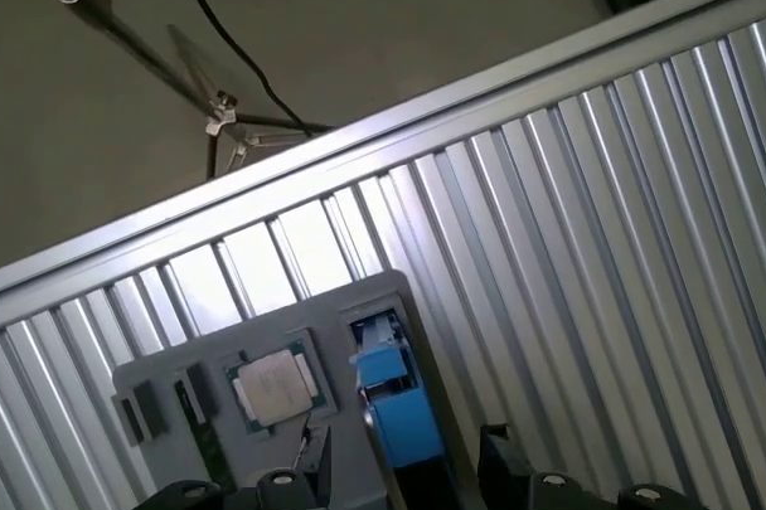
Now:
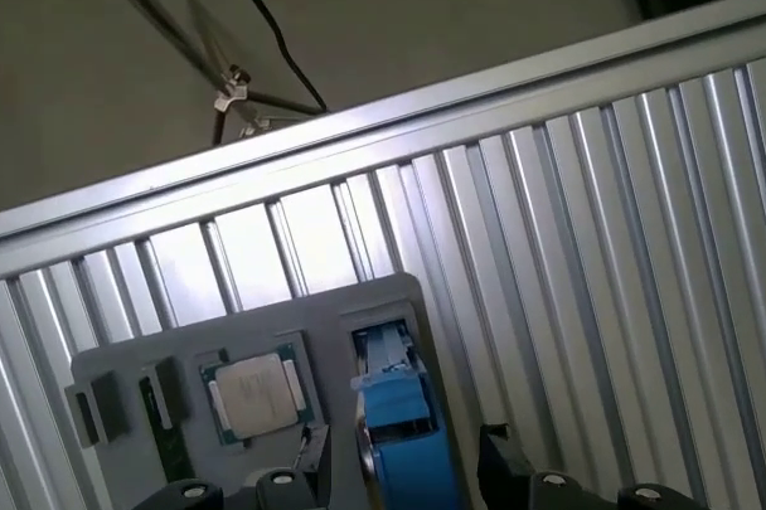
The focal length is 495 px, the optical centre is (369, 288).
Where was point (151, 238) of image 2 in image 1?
[170, 261]
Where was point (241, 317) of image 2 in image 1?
[254, 322]
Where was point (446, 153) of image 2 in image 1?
[418, 161]
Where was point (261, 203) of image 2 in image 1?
[262, 221]
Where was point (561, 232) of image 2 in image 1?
[525, 220]
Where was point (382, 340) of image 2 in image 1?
[375, 327]
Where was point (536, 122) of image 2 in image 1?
[493, 127]
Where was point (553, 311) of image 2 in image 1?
[525, 289]
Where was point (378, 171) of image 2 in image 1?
[360, 184]
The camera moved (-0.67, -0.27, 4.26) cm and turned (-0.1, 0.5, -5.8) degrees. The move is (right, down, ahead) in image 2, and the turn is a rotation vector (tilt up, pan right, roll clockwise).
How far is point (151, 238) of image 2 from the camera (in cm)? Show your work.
Same point in image 1: (170, 261)
Lens distortion: small
Corrected for the turn = (170, 261) rotated by (0.1, -0.5, 5.8) degrees = (169, 240)
Disparity in x = 169 - 151 = 18 px
Pixels from centre = 169 - 369 = -200 px
Depth = (focal length * move right - pixels from centre * move ahead) / disparity = (495 * (-0.67) - (-200) * 4.26) / 18 = (-331.65 - (-852)) / 18 = 520.35 / 18 = 28.9 cm
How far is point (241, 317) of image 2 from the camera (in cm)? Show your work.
Same point in image 1: (254, 322)
Lens distortion: small
Corrected for the turn = (254, 322) rotated by (0.1, -0.5, 5.8) degrees = (247, 309)
Disparity in y = 309 - 317 = -8 px, too small to triangulate
Depth by eye ~ 28.2 cm
